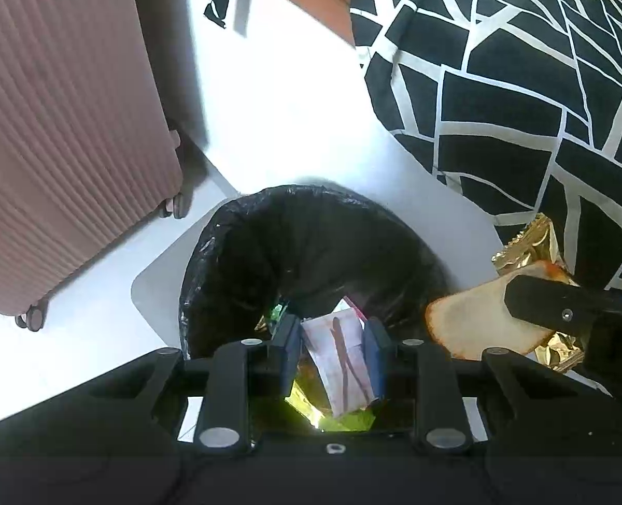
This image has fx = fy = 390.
In terms of depth, which comes first from the camera: the spot at (488, 63) or the spot at (280, 316)? Answer in JSON.

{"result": "spot at (488, 63)"}

Which is at a greater distance from the camera, the spot at (284, 192) or the spot at (516, 30)? Answer in JSON.

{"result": "spot at (284, 192)"}

From where the camera sits, does the spot at (172, 288) lie nearer than the spot at (423, 22)? Answer in JSON.

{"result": false}

What depth does the camera see the spot at (452, 259) at, in cm? Answer in JSON.

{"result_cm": 38.6}

Not the pixel distance, the real one: how far is the spot at (488, 63) from the spot at (516, 30), in cm? Answer in JSON.

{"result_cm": 4.8}

